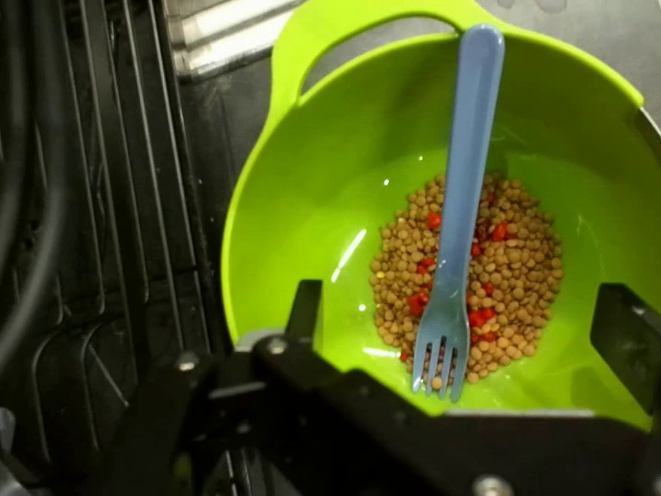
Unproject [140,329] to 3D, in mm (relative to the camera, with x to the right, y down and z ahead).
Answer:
(-110, 47, 302)

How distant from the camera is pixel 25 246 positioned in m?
0.341

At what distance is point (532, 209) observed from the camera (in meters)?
0.255

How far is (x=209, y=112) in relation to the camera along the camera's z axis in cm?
32.8

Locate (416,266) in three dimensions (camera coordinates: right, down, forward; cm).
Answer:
(4.6, 1.0, 26.9)

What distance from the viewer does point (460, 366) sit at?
24.9cm

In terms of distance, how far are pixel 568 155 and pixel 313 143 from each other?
12.1 cm

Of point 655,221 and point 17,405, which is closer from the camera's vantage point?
point 655,221

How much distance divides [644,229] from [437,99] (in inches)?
4.32

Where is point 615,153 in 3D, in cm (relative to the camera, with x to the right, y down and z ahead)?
(12.3, -4.1, 20.9)

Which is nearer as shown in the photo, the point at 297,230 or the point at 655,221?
the point at 655,221

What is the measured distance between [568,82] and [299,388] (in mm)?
173

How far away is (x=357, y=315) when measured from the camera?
10.80 inches

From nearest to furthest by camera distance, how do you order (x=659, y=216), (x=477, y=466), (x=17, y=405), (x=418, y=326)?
(x=477, y=466), (x=659, y=216), (x=418, y=326), (x=17, y=405)

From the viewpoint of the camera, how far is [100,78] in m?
0.316

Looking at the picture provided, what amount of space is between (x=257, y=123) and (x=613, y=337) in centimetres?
24.1

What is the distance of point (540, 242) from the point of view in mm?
252

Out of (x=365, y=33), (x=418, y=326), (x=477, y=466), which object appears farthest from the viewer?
(x=365, y=33)

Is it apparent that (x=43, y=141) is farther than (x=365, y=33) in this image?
Yes

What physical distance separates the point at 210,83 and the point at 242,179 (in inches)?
5.47

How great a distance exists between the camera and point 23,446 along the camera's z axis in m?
0.322

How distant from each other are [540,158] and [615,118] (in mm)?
53

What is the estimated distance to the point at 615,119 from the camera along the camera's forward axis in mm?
195
